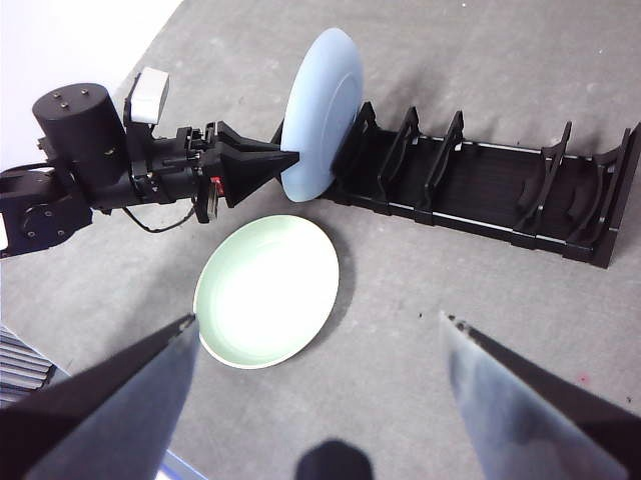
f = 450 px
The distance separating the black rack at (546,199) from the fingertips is 38 centimeters.
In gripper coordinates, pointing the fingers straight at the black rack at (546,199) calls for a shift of 21 centimeters to the right and 5 centimeters down.
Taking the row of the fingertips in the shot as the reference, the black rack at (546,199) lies above it.
